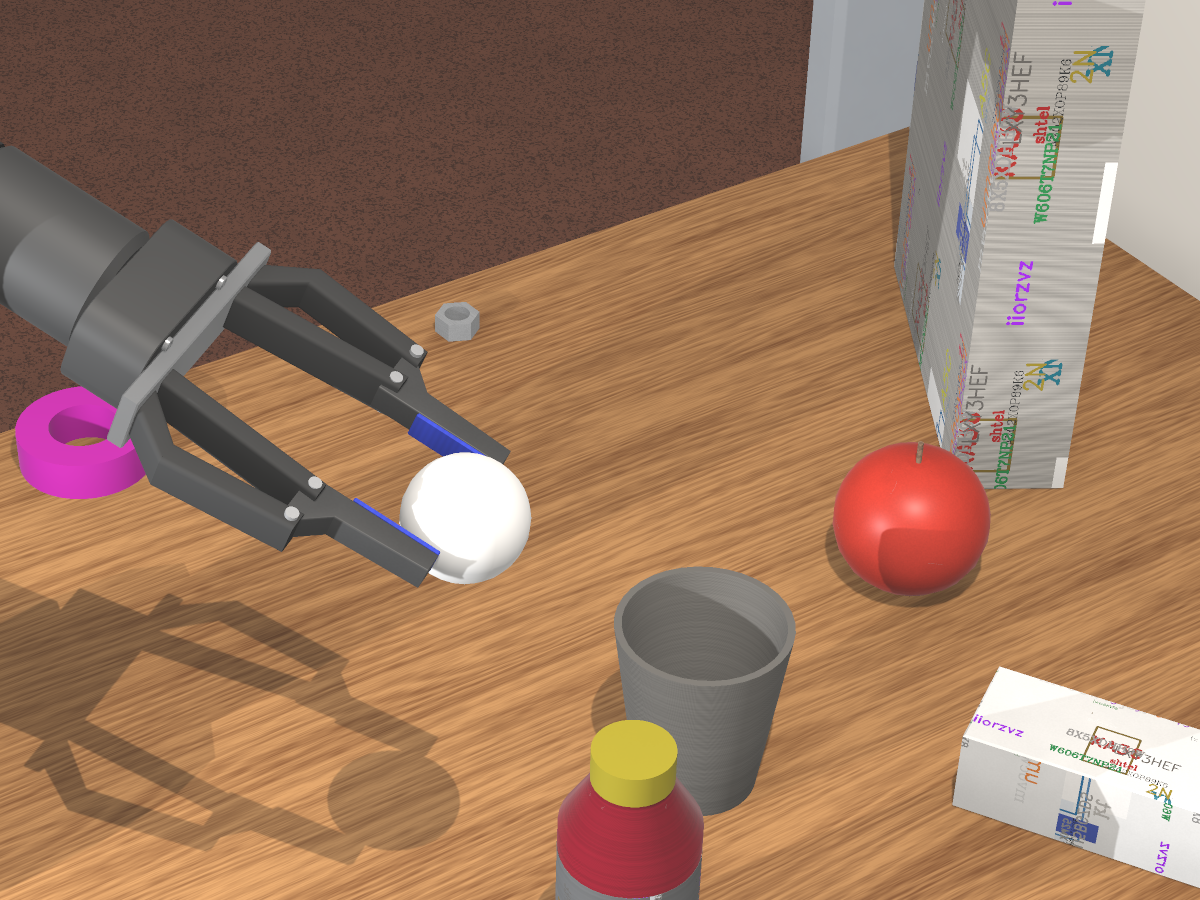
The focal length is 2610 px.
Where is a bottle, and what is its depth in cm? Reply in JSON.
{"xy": [630, 822], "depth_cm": 89.7}
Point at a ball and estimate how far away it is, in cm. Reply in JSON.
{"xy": [468, 516], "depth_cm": 82.8}
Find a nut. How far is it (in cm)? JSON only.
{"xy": [457, 321], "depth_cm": 128.9}
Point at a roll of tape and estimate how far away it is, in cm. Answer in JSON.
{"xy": [71, 462], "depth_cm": 117.6}
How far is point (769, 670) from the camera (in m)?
0.99
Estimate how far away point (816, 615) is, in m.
1.13
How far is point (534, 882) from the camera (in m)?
1.00
